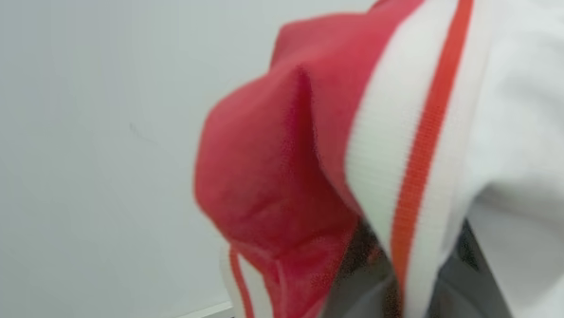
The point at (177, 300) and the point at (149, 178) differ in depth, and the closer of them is the point at (149, 178).
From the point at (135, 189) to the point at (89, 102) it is 11.9 cm.
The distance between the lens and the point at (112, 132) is 57.8 cm.
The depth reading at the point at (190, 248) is 68.5 cm.
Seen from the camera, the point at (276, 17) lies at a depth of 57.8 cm.
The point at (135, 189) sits 61.9 cm from the camera.
